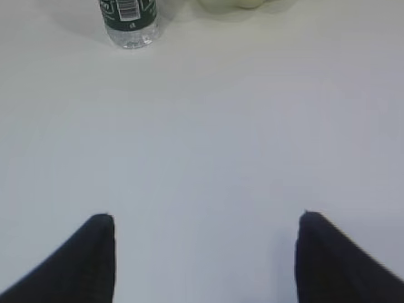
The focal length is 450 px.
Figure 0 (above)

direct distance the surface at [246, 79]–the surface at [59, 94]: 188mm
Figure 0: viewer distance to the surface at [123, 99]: 438mm
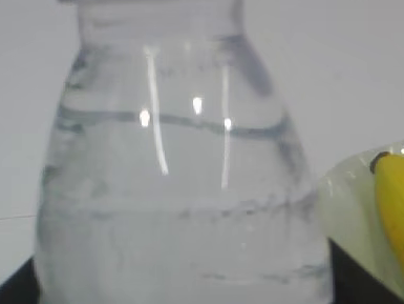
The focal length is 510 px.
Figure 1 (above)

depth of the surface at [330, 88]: 436mm
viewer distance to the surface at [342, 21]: 580mm
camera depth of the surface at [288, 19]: 596mm
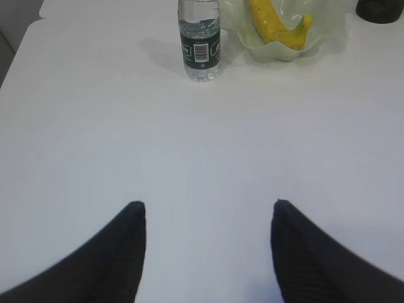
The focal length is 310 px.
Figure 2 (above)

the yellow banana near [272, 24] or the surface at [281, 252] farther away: the yellow banana near [272, 24]
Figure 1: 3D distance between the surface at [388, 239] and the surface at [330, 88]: 222mm
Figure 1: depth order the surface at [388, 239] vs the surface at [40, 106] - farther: the surface at [40, 106]
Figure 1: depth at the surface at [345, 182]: 243mm
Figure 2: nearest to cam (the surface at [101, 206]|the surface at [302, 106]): the surface at [101, 206]
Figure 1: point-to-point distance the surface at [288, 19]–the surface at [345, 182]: 392mm
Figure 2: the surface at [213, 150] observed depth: 402mm
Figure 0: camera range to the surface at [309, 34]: 481mm
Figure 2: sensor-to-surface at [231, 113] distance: 443mm
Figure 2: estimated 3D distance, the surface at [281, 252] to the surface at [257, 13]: 506mm
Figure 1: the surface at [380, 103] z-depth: 410mm
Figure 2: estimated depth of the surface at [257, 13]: 537mm
